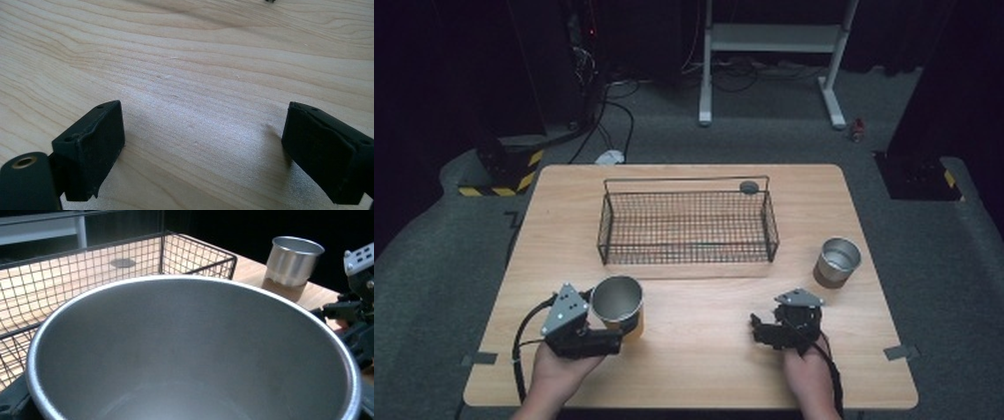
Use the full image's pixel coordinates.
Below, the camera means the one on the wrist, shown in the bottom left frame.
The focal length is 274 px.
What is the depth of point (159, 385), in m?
0.127
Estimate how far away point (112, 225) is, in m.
2.247
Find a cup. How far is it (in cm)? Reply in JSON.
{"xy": [188, 392], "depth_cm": 12.9}
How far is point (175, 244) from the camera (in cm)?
63.9
